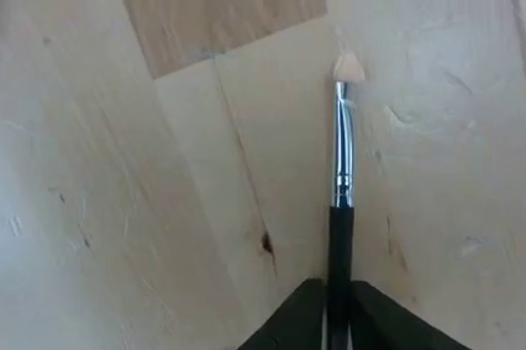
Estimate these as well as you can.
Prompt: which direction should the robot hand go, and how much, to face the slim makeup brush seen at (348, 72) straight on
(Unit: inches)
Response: 0.1 in right and 2.2 in up.

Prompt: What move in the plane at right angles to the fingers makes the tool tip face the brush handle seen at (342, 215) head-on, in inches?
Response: The offset is 0.0 in right and 0.9 in up.

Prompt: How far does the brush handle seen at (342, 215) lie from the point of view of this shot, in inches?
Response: About 3.9 in from the camera.

